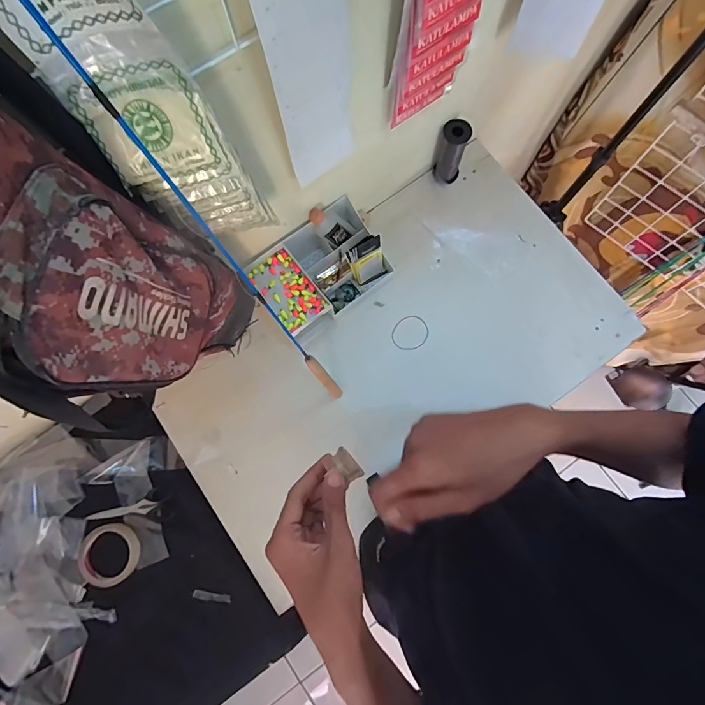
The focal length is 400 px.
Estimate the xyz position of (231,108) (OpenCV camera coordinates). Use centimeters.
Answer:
(-12.5, -25.0, 41.0)

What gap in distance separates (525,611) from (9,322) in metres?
0.427

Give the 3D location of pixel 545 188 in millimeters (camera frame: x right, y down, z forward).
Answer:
(541, -457, 1118)

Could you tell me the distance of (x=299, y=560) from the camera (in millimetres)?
309

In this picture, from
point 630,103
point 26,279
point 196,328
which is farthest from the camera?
point 630,103

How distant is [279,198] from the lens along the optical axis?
0.586 metres

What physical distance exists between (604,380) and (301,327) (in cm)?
121.3

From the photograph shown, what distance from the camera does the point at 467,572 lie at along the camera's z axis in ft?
1.146

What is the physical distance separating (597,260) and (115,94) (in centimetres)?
124.1

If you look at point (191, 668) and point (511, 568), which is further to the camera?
point (191, 668)

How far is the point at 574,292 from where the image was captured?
2.435 ft

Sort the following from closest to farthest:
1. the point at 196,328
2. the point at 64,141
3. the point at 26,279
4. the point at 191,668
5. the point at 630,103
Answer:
the point at 26,279 < the point at 64,141 < the point at 196,328 < the point at 191,668 < the point at 630,103

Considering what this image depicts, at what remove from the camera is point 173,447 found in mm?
708

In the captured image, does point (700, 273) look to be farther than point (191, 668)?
Yes

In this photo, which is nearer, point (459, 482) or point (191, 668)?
point (459, 482)

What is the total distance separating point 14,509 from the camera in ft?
2.182

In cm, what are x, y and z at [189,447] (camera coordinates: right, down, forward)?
(-28.4, 16.5, 69.8)

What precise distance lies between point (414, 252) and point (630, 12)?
596mm

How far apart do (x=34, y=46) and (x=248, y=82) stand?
0.187m

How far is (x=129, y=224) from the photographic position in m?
0.337

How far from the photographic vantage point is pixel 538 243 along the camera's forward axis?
0.756 meters

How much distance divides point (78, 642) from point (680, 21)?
4.715 ft

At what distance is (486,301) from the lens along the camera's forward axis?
2.477ft
